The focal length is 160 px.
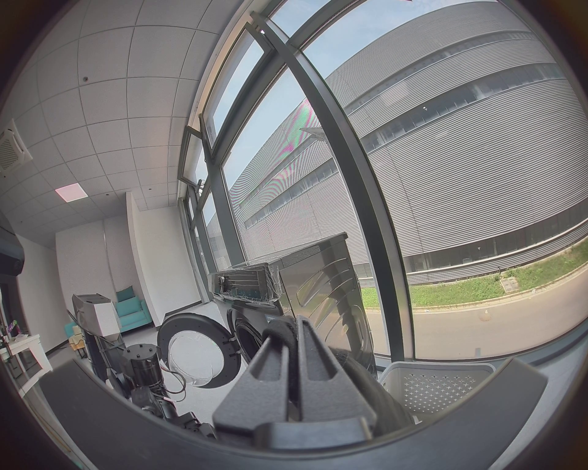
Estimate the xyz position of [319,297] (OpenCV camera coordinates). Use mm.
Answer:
(74, 182, 439)

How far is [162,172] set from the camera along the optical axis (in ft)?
8.22

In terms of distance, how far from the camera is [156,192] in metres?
3.00

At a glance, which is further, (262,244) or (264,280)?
(262,244)

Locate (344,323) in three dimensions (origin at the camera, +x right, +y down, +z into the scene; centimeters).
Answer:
(17.2, 30.5, 49.1)

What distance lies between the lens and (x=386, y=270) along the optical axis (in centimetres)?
52.6

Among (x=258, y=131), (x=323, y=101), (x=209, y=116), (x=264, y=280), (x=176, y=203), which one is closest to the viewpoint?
(x=264, y=280)

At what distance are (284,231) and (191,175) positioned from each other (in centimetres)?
282.3

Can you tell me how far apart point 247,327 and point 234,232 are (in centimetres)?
136.3

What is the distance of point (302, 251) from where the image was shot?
0.44 meters

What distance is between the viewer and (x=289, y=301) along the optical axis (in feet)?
1.21

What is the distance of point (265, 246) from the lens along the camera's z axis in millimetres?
1411

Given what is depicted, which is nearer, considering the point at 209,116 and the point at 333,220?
the point at 333,220

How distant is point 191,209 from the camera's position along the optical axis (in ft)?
11.73

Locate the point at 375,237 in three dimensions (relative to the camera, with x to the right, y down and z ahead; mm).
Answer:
(293, 8, 540)

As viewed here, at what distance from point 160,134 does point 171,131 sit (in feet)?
0.60

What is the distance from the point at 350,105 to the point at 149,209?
513.2cm

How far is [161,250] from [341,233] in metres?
4.67

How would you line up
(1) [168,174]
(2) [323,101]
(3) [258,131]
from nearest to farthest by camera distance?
(2) [323,101]
(3) [258,131]
(1) [168,174]

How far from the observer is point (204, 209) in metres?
2.85

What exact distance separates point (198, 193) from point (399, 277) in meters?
3.38

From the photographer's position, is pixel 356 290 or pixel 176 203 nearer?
pixel 356 290

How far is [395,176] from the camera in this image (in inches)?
21.89
